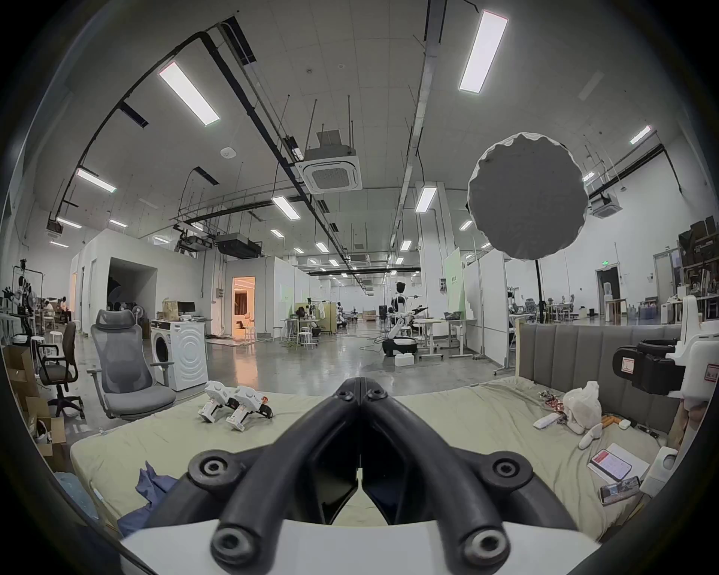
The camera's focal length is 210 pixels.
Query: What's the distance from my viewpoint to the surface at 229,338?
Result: Approx. 650.3 cm.
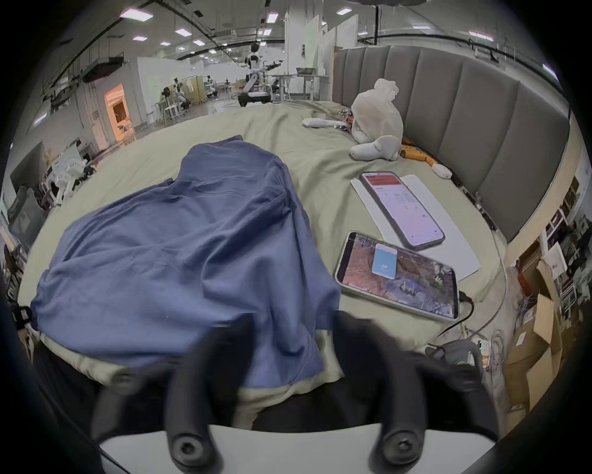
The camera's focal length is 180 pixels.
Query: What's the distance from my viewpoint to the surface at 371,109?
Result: Approx. 32.6 cm.
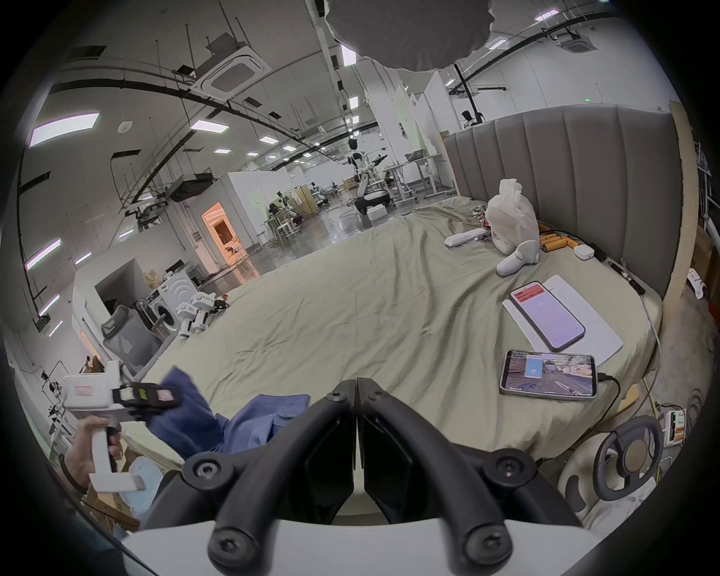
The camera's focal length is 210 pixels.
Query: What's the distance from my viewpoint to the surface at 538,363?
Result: Approx. 22.5 cm.
